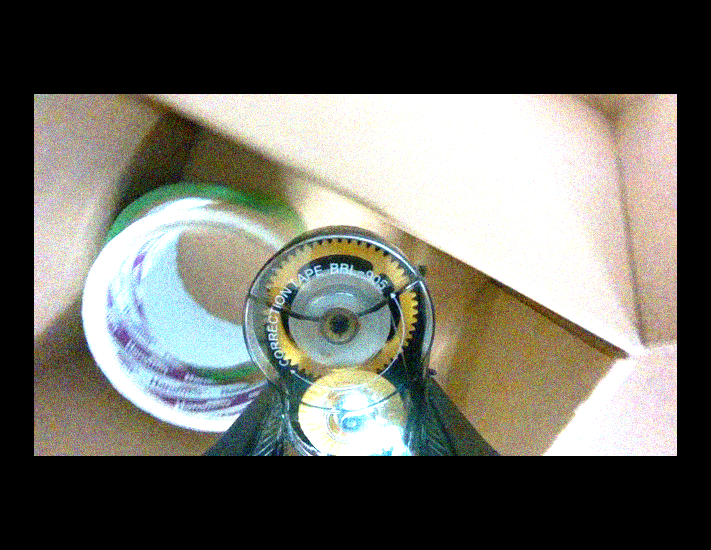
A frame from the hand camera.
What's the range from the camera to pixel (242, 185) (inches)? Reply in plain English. The camera is separated from pixel (242, 185) by 7.2 inches.
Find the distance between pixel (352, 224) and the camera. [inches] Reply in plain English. Pixel (352, 224) appears at a camera distance of 7.4 inches.
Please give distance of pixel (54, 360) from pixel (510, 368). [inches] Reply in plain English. The distance separating pixel (54, 360) and pixel (510, 368) is roughly 8.4 inches.
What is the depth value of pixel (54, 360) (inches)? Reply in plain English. Looking through the camera, pixel (54, 360) is about 6.1 inches away.
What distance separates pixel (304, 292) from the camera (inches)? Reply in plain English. Judging by eye, pixel (304, 292) is 3.2 inches from the camera.
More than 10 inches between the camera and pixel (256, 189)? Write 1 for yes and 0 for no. 0
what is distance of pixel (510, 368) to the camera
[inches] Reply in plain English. The distance between the lens and pixel (510, 368) is 5.7 inches.
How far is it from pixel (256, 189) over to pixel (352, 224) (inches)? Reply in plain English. The estimated distance from pixel (352, 224) to pixel (256, 189) is 2.3 inches.
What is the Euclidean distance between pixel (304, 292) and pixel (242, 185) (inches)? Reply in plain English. The distance of pixel (304, 292) from pixel (242, 185) is about 4.9 inches.
